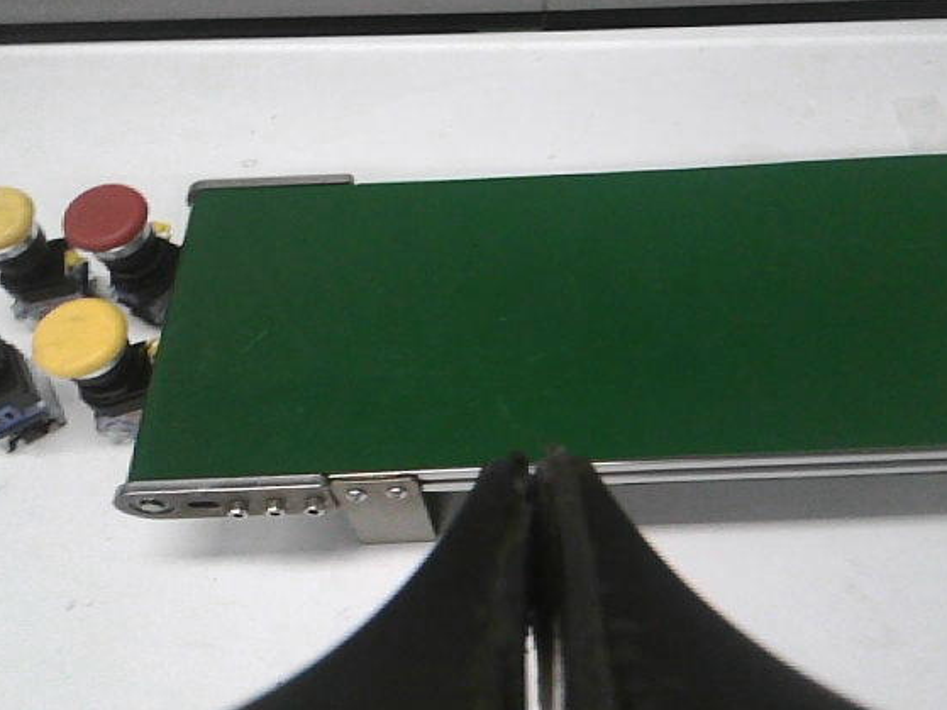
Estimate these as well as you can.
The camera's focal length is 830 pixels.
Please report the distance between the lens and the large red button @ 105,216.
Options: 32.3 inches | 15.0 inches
15.0 inches

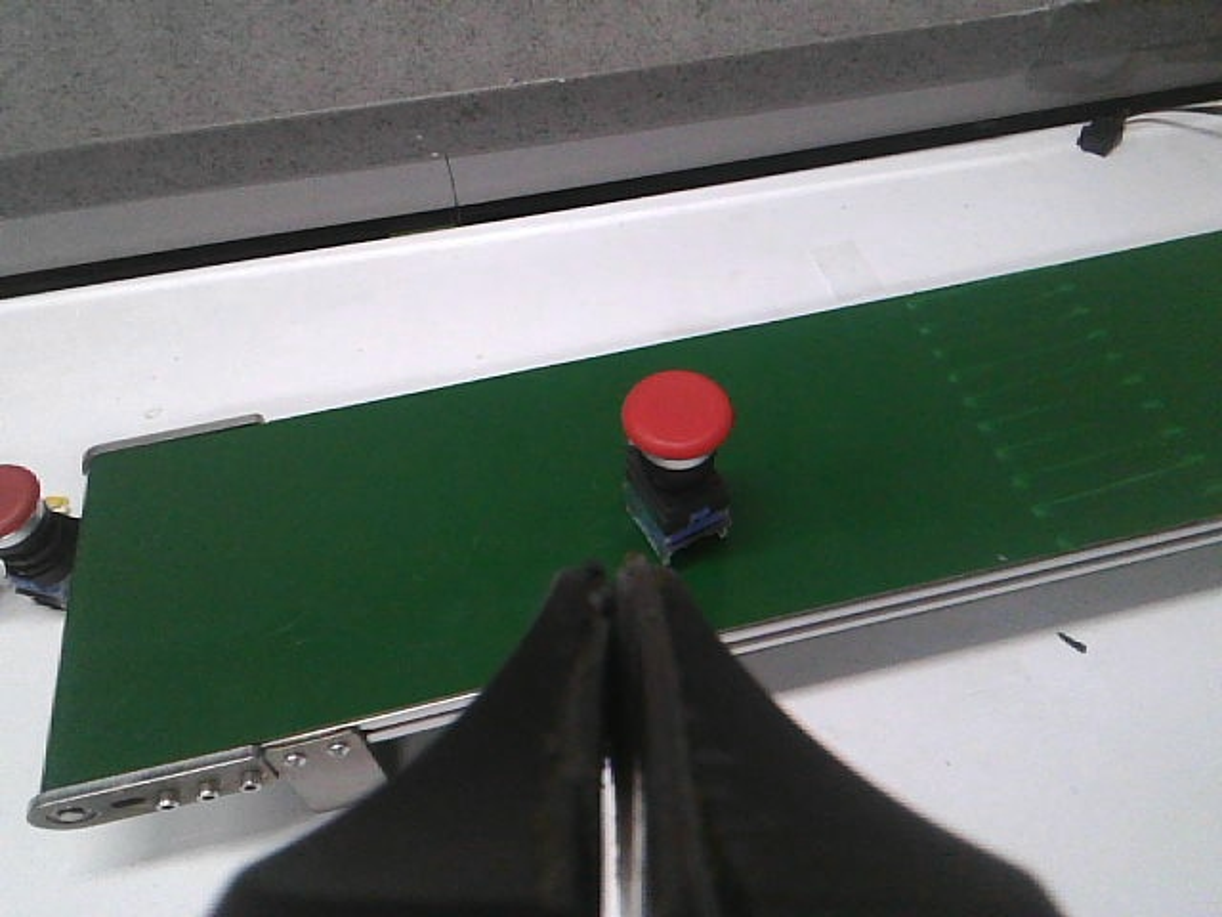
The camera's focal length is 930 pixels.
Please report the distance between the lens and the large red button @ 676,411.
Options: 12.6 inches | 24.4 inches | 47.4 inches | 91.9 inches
12.6 inches

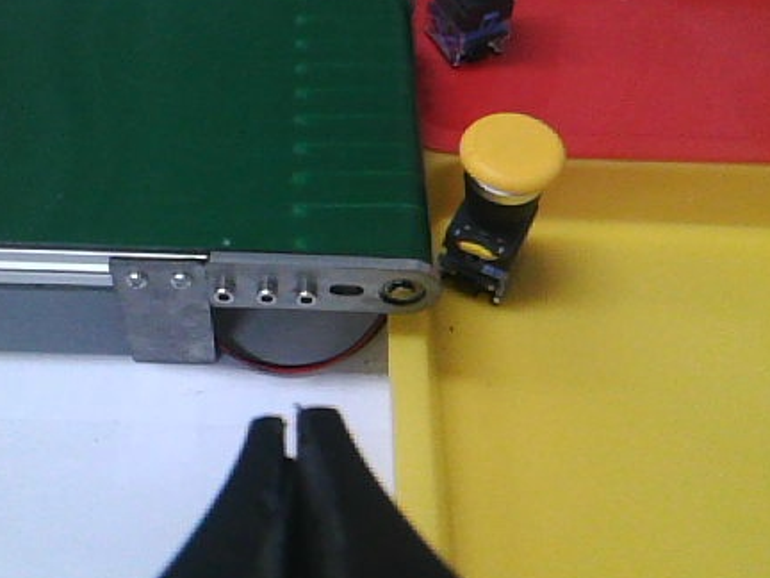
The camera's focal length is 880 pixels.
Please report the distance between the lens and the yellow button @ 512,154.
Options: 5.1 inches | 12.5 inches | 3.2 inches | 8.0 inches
12.5 inches

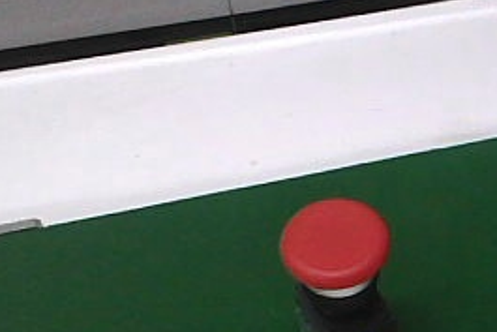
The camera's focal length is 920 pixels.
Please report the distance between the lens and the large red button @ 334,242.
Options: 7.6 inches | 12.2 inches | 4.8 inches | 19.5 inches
12.2 inches

